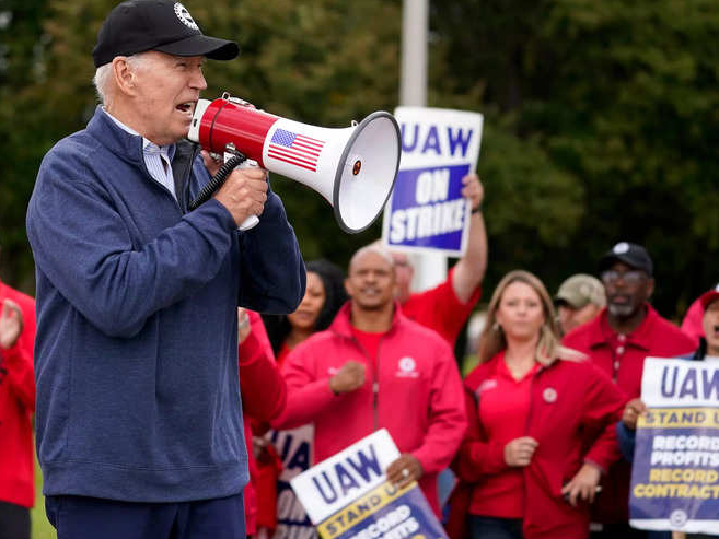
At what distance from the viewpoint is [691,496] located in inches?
395

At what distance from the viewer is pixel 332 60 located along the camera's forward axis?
1523 inches

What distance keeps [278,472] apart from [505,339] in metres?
1.31

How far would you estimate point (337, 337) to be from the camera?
1176 cm

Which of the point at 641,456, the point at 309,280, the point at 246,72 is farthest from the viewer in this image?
the point at 246,72

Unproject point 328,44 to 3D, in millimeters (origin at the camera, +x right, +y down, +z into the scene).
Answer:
(-498, -3666, 39712)

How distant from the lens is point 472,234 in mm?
13212

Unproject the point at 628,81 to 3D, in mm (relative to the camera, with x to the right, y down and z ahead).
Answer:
(5271, -3685, 47797)

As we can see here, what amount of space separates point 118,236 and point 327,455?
5841mm

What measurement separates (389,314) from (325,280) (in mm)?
1560

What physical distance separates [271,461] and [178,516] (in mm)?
6353

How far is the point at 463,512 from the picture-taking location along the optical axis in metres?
11.3

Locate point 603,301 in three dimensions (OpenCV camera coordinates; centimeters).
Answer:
(152, 20, 1524)

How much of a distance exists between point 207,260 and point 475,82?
153 ft

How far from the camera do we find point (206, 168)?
6.30 m

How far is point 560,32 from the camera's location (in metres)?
49.2

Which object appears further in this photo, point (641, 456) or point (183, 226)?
point (641, 456)

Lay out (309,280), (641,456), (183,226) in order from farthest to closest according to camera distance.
(309,280), (641,456), (183,226)

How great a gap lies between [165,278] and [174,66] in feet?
2.25

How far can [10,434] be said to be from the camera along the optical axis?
10.4m

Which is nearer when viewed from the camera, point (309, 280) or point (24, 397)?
point (24, 397)

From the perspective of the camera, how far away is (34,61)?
4660 cm
